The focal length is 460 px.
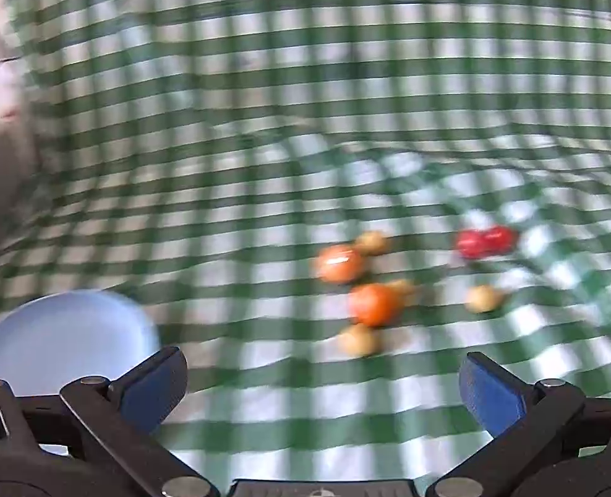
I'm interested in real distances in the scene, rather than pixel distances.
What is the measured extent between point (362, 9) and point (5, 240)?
610 millimetres

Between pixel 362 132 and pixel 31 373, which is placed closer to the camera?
pixel 31 373

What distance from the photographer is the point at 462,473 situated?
0.199 ft

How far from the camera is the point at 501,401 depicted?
0.331 ft

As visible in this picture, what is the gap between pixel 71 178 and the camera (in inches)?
26.08

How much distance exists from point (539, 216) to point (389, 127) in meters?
0.28

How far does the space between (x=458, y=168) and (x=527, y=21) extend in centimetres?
31.3

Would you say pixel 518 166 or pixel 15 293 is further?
pixel 518 166

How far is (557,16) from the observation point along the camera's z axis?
0.60 metres

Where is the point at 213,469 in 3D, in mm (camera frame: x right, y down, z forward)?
(-65, 153, 291)

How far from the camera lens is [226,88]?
65.7 cm

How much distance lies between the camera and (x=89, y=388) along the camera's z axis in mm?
87

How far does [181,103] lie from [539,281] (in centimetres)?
54.3

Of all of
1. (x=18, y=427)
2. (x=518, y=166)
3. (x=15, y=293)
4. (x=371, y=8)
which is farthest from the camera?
(x=371, y=8)

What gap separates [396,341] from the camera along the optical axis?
0.38 metres

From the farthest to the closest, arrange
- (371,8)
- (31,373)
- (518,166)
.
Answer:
(371,8) > (518,166) > (31,373)

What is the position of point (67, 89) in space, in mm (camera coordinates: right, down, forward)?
(-390, -256, 651)

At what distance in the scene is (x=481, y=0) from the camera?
61.1cm

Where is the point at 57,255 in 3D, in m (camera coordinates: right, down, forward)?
(-0.305, 0.009, 0.512)

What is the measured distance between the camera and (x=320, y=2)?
62.0cm

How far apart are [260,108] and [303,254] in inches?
11.24

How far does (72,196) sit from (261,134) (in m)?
0.30

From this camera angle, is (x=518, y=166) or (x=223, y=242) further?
(x=518, y=166)
